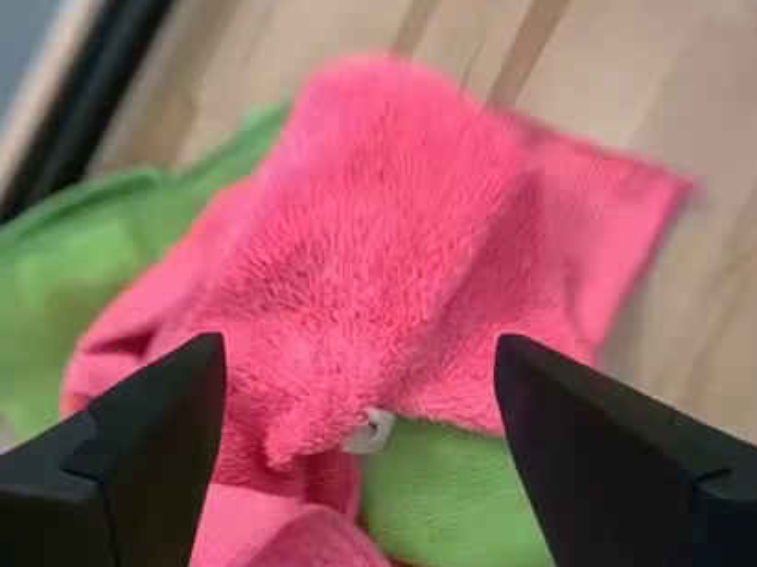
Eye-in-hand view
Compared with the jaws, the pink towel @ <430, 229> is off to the right.
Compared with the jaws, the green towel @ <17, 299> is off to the left.
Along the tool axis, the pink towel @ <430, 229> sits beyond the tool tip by 7.1 cm.
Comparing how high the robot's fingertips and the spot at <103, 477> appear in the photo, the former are higher.
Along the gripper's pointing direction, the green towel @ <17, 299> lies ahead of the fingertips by 9.4 cm.
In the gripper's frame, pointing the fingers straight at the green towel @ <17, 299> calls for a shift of 11.4 cm left and 2.8 cm down.
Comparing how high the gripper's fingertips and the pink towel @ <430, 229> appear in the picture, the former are lower.
